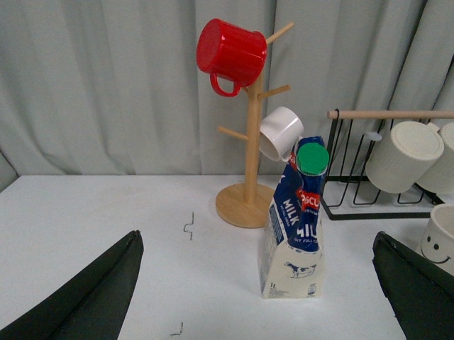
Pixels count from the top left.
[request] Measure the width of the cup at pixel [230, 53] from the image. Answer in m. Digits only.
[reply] 0.089
